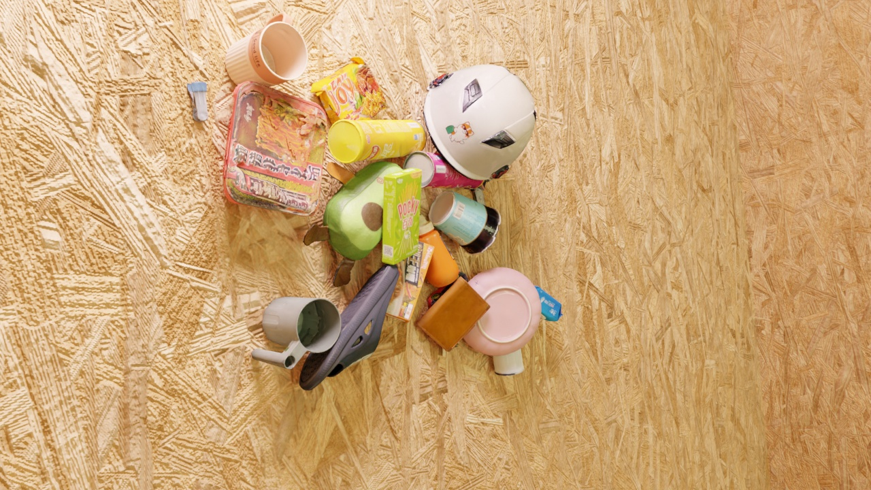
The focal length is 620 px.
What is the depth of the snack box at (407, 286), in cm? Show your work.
Opposite edges: (421, 241), (397, 318)
True span ≈ 15.1 cm
Span in pixels = √((421 − 397)² + (318 − 241)²) = 81 px
Distance = focal length × true span / span in pixels = 620 × 15.1 / 81 = 115.6 cm
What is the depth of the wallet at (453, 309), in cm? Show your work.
Opposite edges: (476, 291), (430, 338)
True span ≈ 13.2 cm
Span in pixels = √((476 − 430)² + (338 − 291)²) = 66 px
Distance = focal length × true span / span in pixels = 620 × 13.2 / 66 = 124.0 cm
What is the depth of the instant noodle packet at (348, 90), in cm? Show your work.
Opposite edges: (342, 67), (372, 118)
True span ≈ 10.4 cm
Span in pixels = √((372 − 342)² + (118 − 67)²) = 59 px
Distance = focal length × true span / span in pixels = 620 × 10.4 / 59 = 109.3 cm
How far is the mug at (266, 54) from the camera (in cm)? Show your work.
Opposite edges: (232, 81), (301, 35)
True span ≈ 12.5 cm
Span in pixels = √((301 − 232)² + (81 − 35)²) = 83 px
Distance = focal length × true span / span in pixels = 620 × 12.5 / 83 = 93.4 cm
